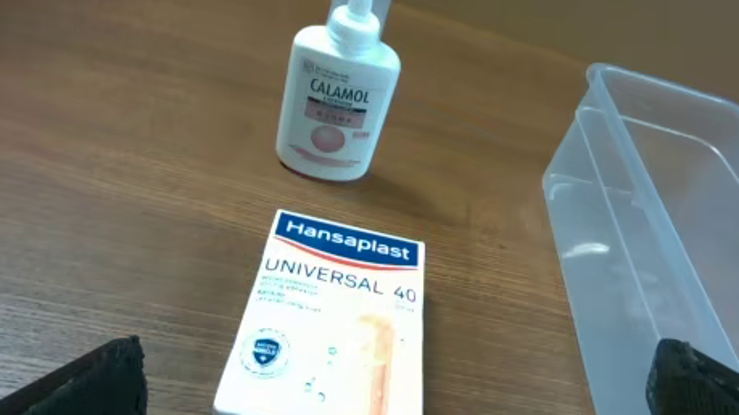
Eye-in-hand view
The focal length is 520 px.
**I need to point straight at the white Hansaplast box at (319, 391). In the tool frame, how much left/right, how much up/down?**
1.2 in to the left, 3.7 in down

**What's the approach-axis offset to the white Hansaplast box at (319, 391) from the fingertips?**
3.1 in

